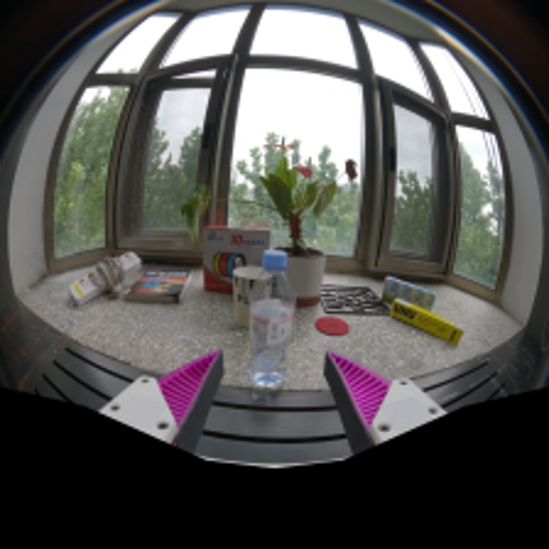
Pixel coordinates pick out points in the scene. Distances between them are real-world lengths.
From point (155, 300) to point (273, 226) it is twenty-four inches.
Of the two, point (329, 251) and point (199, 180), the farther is point (329, 251).
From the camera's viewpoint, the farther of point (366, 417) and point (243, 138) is point (243, 138).
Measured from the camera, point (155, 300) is twenty-two inches away.
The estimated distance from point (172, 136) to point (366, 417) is forty-six inches.
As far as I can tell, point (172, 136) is thirty-one inches from the camera.
